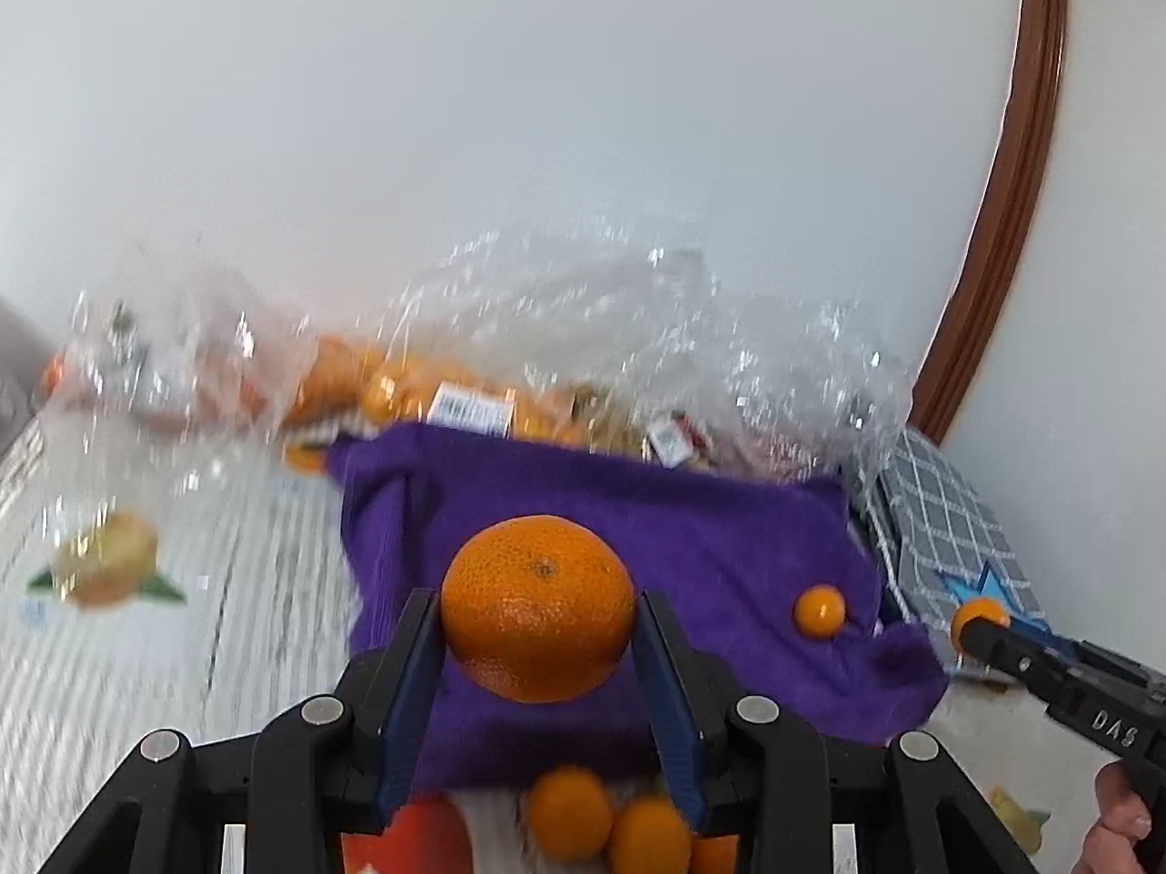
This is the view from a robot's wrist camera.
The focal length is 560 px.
the orange seen at <534, 595> width ... 4.1 cm
more distant: the purple towel or the orange seen at <534, 595> ... The purple towel
Euclidean distance the orange seen at <534, 595> to the purple towel seen at <731, 551> ... 30.1 cm
